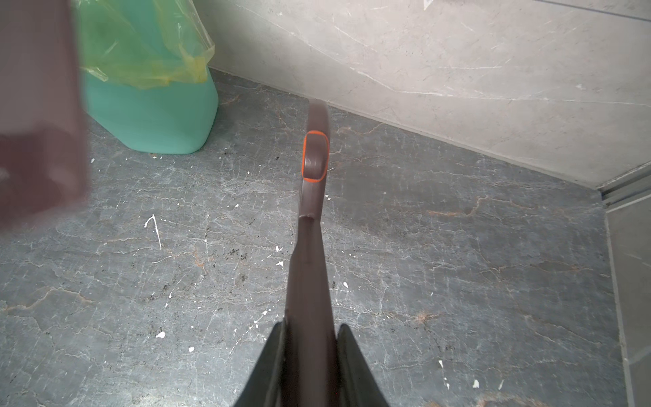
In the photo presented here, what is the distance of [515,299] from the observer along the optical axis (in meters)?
0.351

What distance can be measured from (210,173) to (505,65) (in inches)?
21.24

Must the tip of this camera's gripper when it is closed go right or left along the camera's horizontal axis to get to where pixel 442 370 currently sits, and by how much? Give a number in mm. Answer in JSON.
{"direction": "right", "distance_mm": 184}

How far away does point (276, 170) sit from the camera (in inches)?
18.00

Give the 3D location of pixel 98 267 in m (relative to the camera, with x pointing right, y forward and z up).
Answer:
(-0.357, 0.383, -0.099)

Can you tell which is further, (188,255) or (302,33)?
(302,33)

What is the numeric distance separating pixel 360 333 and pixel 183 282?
0.942ft

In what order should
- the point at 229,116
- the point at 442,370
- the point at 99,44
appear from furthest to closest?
the point at 229,116
the point at 442,370
the point at 99,44

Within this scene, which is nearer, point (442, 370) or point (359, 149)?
point (442, 370)

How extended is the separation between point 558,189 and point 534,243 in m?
0.130

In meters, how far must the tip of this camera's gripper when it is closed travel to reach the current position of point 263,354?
0.025

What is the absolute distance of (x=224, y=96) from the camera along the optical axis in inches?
21.55

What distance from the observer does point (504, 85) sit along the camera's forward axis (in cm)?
38.2

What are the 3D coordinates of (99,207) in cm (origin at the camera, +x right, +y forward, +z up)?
(-40.0, 43.0, -0.6)

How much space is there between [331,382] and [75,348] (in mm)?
464

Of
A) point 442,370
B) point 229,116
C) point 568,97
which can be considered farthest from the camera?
point 229,116

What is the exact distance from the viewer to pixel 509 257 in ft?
1.239

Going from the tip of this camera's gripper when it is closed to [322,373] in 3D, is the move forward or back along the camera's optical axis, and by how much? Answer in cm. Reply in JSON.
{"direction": "back", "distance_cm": 2.3}

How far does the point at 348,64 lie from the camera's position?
1.522 feet

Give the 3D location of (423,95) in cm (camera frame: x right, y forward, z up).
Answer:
(22.3, 44.9, 20.1)

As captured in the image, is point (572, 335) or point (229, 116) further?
point (229, 116)

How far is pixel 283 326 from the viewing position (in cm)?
8.9

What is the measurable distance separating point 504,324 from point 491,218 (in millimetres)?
162

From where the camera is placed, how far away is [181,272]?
377 millimetres

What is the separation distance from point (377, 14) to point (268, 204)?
0.356 m

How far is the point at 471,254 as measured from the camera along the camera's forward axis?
0.381 meters

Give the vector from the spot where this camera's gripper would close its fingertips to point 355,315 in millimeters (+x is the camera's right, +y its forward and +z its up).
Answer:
(69, 251, -108)
